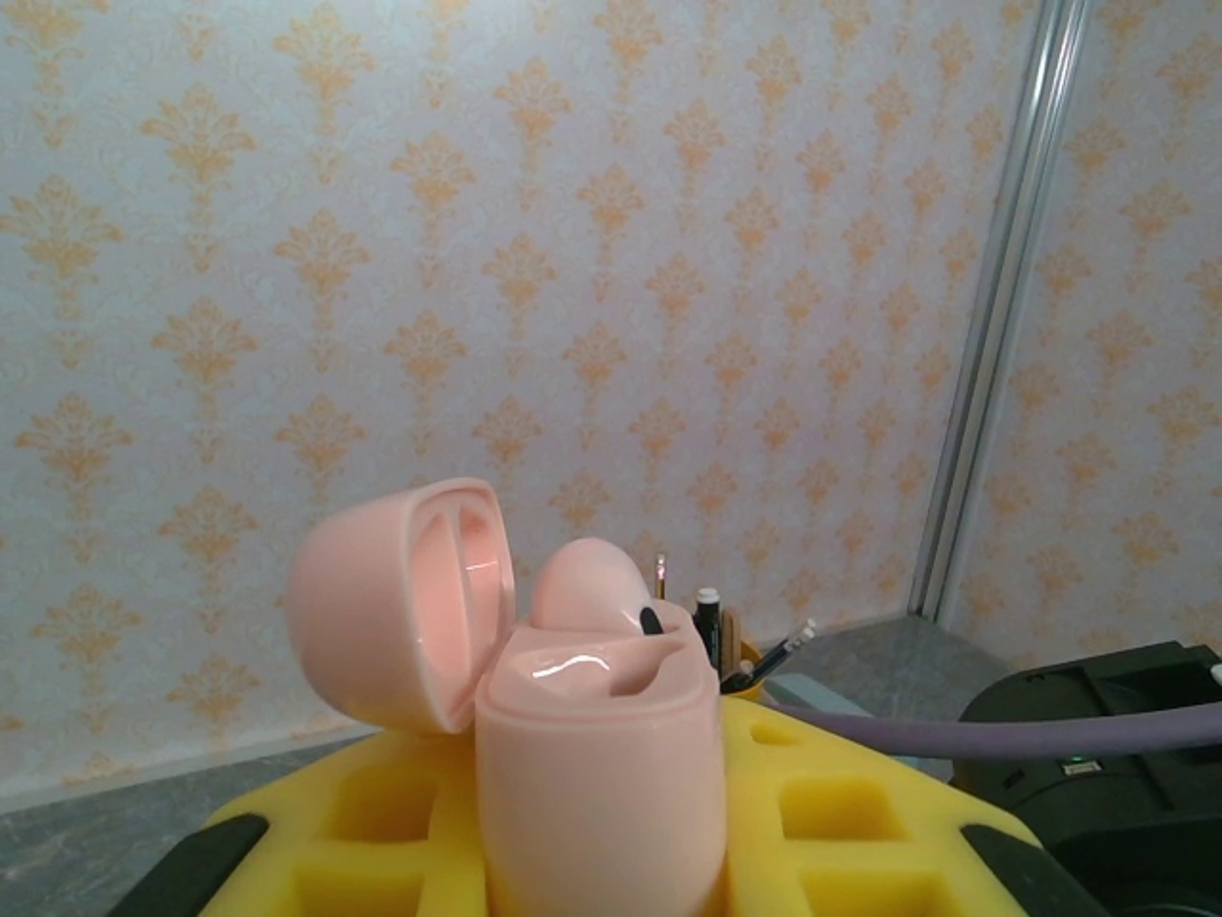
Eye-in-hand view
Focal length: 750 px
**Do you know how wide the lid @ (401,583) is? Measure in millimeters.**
The lid @ (401,583): about 20 millimeters.

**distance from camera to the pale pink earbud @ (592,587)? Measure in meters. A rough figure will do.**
It's roughly 0.08 meters from the lens.

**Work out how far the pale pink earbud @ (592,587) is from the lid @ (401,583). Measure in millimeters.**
Estimated: 27 millimeters.

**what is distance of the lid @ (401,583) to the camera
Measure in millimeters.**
I'd estimate 56 millimeters.

